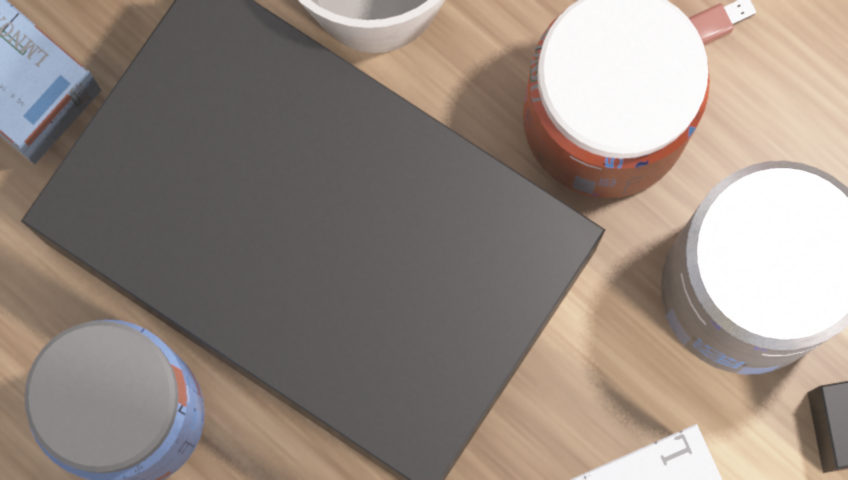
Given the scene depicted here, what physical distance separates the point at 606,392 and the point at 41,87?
0.272 meters

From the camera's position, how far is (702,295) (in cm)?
89.8

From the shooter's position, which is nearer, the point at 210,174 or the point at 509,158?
the point at 210,174

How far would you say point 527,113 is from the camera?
977 millimetres

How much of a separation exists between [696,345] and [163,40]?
10.00 inches

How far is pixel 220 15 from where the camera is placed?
958 millimetres

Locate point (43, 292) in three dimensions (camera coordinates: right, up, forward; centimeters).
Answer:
(-16.4, -2.3, 100.8)

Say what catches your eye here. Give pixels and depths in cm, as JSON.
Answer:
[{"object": "jar", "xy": [615, 95], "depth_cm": 92.1}, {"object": "can", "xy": [761, 268], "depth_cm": 89.7}]

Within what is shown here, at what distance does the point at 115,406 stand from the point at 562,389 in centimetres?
20.4

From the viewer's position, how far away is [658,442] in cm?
92.3

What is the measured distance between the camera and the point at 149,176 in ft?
3.112

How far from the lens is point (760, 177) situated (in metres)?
0.903

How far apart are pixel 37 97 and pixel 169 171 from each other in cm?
7.5

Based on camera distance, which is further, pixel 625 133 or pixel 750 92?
pixel 750 92

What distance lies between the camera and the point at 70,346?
2.971 ft

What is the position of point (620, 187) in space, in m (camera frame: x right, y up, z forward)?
(0.083, 0.022, 0.982)

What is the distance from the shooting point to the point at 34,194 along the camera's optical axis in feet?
3.328
